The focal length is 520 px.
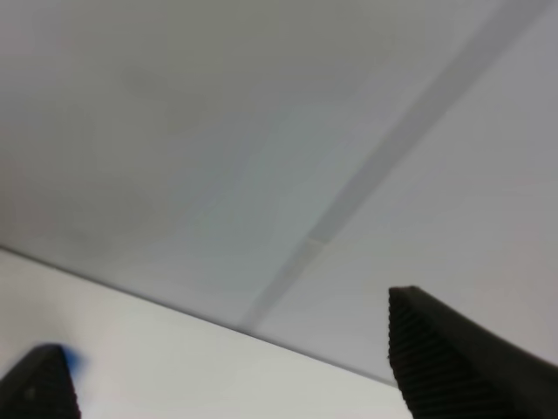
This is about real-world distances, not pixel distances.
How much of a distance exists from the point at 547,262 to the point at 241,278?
26.5 cm

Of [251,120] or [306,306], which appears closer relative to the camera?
[251,120]

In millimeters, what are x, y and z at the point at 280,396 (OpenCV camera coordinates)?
(3, 181, 519)

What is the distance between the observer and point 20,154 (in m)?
0.412

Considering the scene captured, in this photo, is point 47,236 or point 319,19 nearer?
point 319,19

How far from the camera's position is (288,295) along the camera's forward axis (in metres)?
0.506

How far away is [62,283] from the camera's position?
20.33 inches

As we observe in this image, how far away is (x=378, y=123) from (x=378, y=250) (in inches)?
5.25

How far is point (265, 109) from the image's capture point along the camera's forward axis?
1.148 feet

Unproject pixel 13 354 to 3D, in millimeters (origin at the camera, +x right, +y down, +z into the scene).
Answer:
(-238, 128, 479)

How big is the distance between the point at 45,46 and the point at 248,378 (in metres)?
0.345

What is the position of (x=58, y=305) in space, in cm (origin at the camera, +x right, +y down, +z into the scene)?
(-20.9, 8.9, 50.6)

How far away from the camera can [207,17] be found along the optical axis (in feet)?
1.017

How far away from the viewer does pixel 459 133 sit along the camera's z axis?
0.352 m

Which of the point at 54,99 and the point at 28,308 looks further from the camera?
the point at 28,308

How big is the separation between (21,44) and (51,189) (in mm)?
136

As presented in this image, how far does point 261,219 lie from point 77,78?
17.2cm

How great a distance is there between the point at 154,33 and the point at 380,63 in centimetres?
13.8

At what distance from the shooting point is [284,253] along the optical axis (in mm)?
462

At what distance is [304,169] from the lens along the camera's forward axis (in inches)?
15.15

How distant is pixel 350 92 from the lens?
33.5 centimetres
